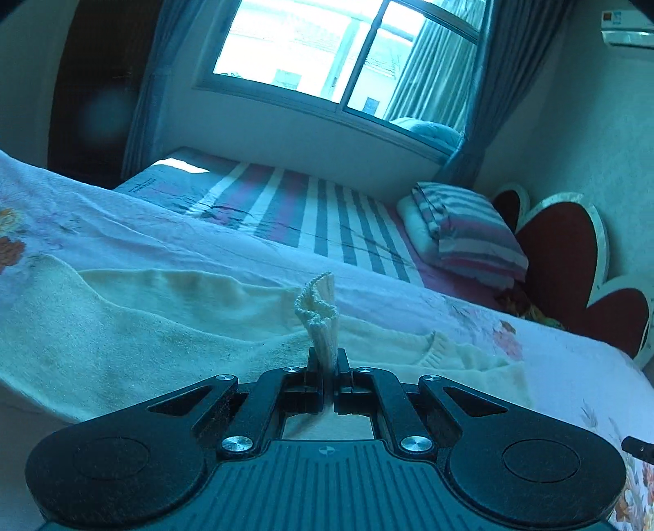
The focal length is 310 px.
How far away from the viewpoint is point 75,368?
145 millimetres

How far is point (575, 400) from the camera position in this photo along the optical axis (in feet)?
0.958

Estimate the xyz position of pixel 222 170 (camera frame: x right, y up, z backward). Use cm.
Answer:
(-51.7, 56.1, -138.7)

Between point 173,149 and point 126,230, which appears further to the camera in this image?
point 173,149

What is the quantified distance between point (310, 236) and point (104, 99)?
1707 mm

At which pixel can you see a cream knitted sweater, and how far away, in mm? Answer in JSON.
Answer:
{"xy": [123, 326], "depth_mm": 187}

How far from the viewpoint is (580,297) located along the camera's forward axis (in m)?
1.002

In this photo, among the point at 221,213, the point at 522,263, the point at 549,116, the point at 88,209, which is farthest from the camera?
the point at 549,116

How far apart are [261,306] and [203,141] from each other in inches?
66.69

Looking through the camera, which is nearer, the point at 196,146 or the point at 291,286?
the point at 291,286

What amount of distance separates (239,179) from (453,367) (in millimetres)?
1354

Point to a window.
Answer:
(327, 53)

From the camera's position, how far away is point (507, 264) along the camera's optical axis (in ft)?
3.925

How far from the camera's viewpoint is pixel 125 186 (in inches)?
36.18

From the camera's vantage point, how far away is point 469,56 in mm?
1529

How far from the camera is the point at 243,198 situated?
1.167m

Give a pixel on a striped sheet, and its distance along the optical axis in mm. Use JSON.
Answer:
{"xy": [286, 204], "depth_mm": 1260}

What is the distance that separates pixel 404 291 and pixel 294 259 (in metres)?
0.139

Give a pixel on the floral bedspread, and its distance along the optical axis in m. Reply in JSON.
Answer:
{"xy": [172, 244], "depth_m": 0.281}

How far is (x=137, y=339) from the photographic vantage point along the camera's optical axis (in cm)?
18.5

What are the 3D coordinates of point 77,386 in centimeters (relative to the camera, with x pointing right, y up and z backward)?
(-15.9, -6.5, -13.8)
